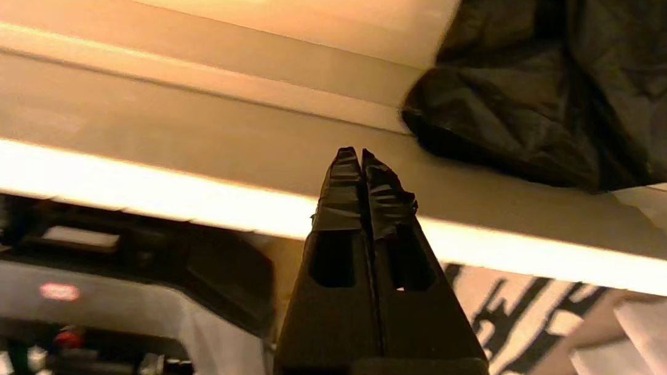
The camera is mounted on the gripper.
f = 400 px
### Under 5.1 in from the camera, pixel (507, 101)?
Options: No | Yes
No

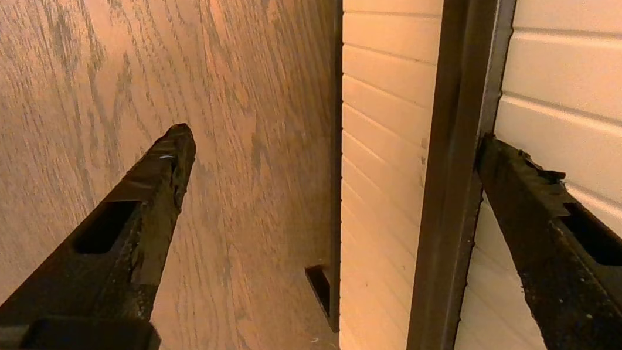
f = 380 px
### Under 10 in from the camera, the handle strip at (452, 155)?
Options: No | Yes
Yes

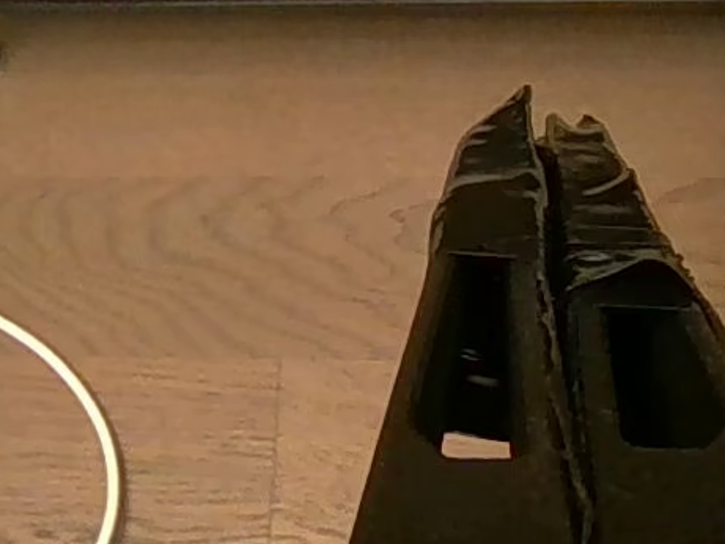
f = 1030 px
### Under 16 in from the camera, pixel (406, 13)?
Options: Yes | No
No

